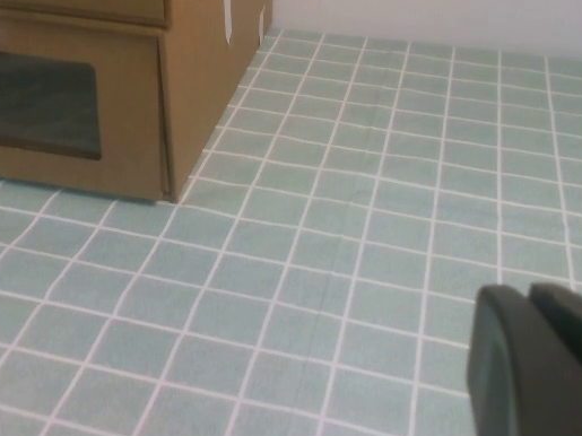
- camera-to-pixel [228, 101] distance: 0.659 m
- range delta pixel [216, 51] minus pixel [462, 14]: -0.187 m
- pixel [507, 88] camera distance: 0.708 m
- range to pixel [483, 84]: 0.715 m
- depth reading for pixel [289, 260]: 0.489 m
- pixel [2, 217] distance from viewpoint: 0.509 m
